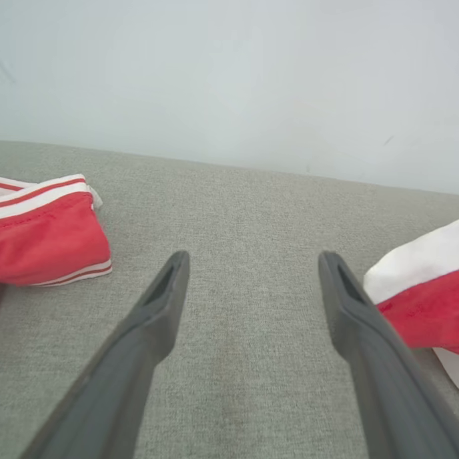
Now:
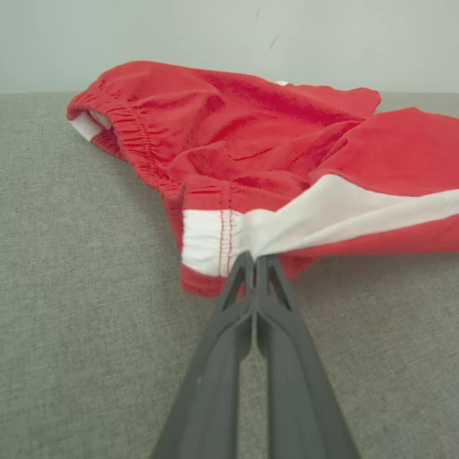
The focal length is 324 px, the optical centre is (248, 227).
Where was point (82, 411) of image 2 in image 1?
[259, 406]
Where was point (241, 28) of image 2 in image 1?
[361, 130]
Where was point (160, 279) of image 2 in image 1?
[310, 326]
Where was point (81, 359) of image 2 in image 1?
[258, 370]
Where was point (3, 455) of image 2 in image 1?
[208, 421]
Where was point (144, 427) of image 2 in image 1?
[300, 430]
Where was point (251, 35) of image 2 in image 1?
[369, 136]
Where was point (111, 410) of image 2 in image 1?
[278, 411]
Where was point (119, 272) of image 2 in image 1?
[282, 314]
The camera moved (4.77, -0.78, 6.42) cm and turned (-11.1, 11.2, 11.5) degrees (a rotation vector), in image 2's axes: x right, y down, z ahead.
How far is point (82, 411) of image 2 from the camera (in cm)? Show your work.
In image 1: (259, 406)
Lens distortion: too large to triangulate
Depth: about 11.6 cm
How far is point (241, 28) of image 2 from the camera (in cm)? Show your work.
In image 1: (361, 130)
Lens distortion: small
Corrected for the turn = (361, 130) rotated by (11.1, -11.2, -11.5) degrees = (272, 47)
Parallax in x = 272 - 241 = 31 px
Pixels from centre = 272 - 248 = 24 px
Depth = (focal length * move right - pixels from centre * move ahead) / parallax = (324 * 4.77 - 24 * 6.42) / 31 = (1545.48 - 154.08) / 31 = 1391.4 / 31 = 44.9 cm
